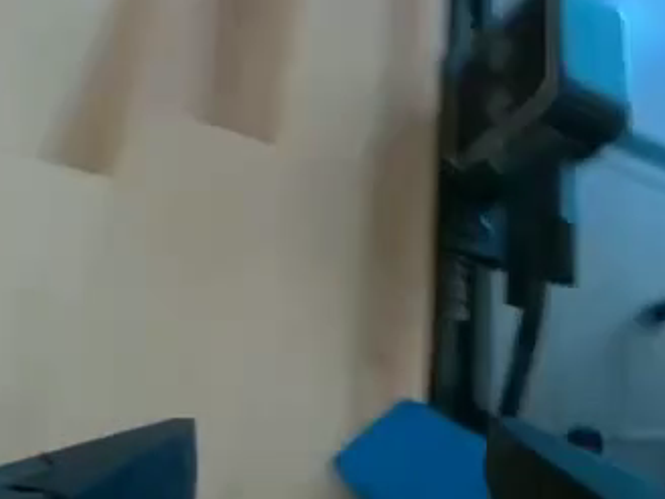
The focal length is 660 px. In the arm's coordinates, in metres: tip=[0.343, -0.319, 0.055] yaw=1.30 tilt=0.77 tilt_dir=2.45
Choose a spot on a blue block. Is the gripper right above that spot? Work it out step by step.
Blue block: at (416, 485)
Where the gripper would land: (231, 490)
Offset right in the picture ≈ 0.046 m
Offset up in the picture ≈ 0.001 m
Picture right, in the arm's axes = (cos(yaw), sin(yaw)) = (cos(1.30), sin(1.30)) = (0.267, 0.964)
Picture up, in the arm's axes = (-sin(yaw), cos(yaw)) = (-0.964, 0.267)
Move = offset right × picture right + offset up × picture up = 0.046 × (0.267, 0.964) + 0.001 × (-0.964, 0.267) = (0.011, 0.045) m
Goal = tip + move = (0.343, -0.319) + (0.011, 0.045) = (0.354, -0.274) m
Distance to move = √(0.011² + 0.045²) = 0.046 m
Lined up (within 0.02 m)? 0.046 ≥ 0.02, so no
